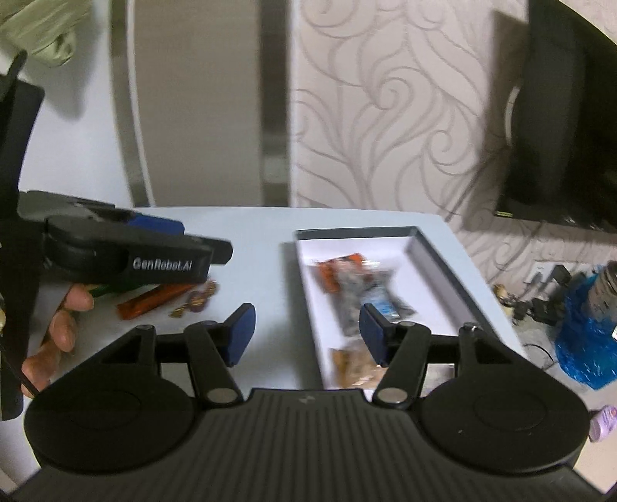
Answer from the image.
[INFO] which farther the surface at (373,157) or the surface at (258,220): The surface at (373,157).
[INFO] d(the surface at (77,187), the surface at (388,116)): 0.767 m.
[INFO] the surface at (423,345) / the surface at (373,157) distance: 0.539 m.
